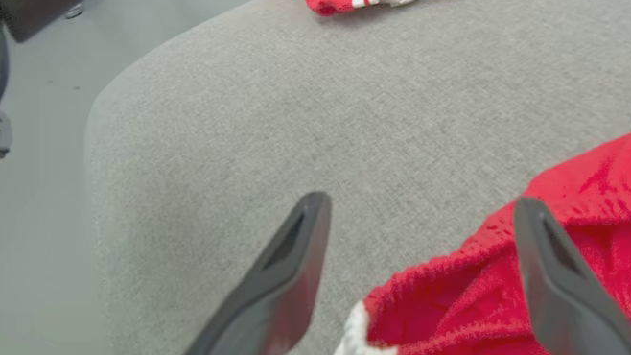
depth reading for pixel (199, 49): 0.359 metres
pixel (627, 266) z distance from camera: 0.119 metres
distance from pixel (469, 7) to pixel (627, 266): 0.221 metres
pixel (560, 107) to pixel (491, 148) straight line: 0.041 metres
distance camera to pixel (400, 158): 0.208 metres
